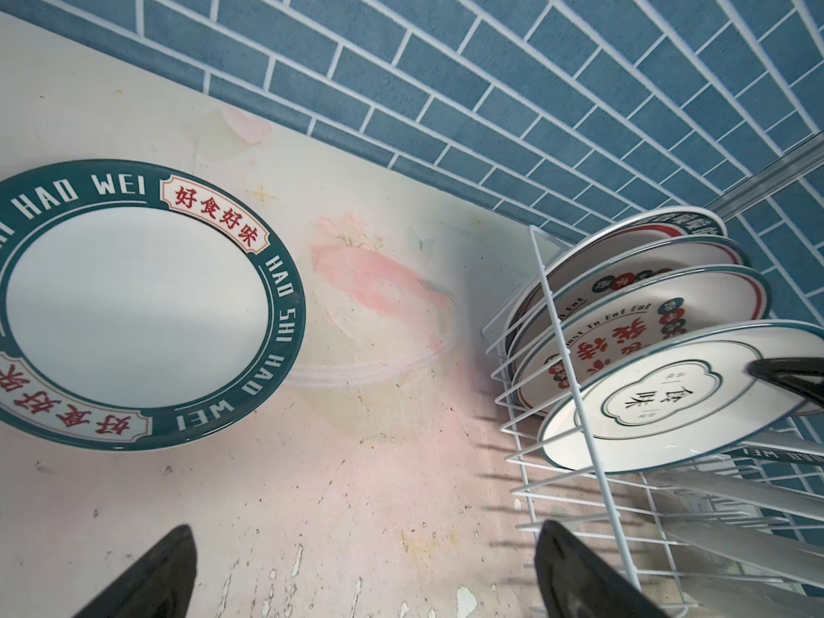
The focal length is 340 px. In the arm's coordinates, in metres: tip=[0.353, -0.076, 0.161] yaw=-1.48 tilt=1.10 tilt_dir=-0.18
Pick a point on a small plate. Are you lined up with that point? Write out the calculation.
Small plate: pixel (691, 299)
Going straight down, the gripper lands at: (240, 559)
Error right in the picture ≈ 0.263 m
Error up in the picture ≈ 0.152 m
Picture right, in the arm's axes = (cos(yaw), sin(yaw)) = (cos(-1.48), sin(-1.48)) = (0.091, -0.996)
Picture up, in the arm's axes = (-sin(yaw), cos(yaw)) = (0.996, 0.091)
Move = error right × picture right + error up × picture up = 0.263 × (0.091, -0.996) + 0.152 × (0.996, 0.091) = (0.175, -0.248) m
Target = tip + move = (0.353, -0.076) + (0.175, -0.248) = (0.528, -0.324) m
Length of the move = √(0.175² + (-0.248)²) = 0.304 m
Lined up (within 0.02 m)? 0.304 ≥ 0.02, so no
